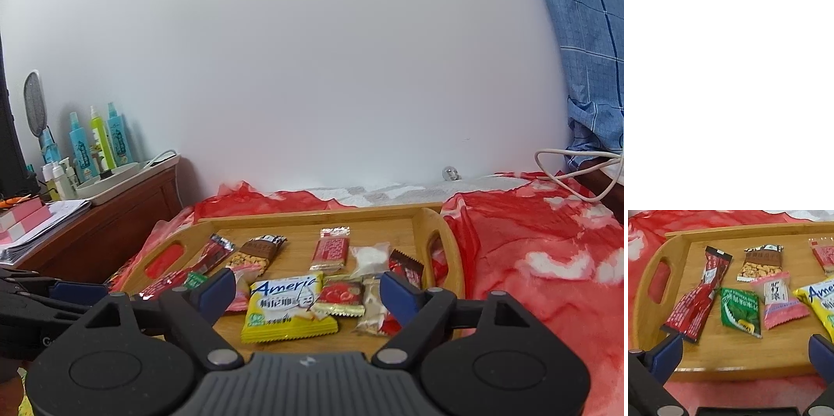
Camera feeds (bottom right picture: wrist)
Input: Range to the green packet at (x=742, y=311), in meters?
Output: 0.253 m
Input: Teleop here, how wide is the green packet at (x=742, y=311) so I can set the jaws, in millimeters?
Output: 40 mm
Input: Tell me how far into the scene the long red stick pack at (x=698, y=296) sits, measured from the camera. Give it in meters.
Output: 0.279 m
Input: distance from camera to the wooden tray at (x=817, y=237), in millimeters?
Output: 397 mm
